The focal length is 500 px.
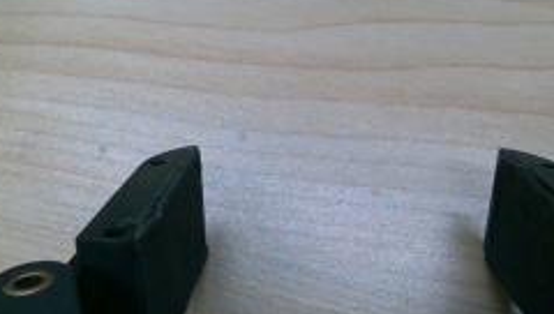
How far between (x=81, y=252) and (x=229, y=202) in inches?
1.94

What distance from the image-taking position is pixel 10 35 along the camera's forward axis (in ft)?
0.459

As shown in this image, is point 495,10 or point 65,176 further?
point 495,10

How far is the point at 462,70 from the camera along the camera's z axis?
0.129 m

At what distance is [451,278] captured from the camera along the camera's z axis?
0.102 m

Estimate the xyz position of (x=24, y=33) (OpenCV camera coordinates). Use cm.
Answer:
(-6.8, -3.3, 14.0)

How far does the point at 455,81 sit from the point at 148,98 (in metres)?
0.078

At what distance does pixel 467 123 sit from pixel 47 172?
0.329 feet

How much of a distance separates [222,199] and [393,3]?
0.075 meters

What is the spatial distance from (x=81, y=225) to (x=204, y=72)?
48 millimetres

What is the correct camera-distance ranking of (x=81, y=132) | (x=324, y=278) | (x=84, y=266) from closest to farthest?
(x=84, y=266) < (x=324, y=278) < (x=81, y=132)

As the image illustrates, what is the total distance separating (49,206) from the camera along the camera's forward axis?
114 mm

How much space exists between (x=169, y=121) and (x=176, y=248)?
0.052m

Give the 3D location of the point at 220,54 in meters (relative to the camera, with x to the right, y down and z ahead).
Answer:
(-0.015, -0.027, 0.134)

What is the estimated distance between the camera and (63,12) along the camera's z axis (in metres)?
0.144

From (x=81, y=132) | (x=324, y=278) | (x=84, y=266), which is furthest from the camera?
(x=81, y=132)

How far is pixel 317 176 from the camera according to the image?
0.115 m

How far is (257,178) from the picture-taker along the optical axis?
11.5 centimetres

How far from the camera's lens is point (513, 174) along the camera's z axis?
79mm

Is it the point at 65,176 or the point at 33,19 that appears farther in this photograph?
the point at 33,19

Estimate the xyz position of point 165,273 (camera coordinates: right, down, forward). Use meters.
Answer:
(-0.016, 0.017, 0.073)

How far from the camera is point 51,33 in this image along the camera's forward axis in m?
0.140

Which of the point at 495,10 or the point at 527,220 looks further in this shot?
the point at 495,10
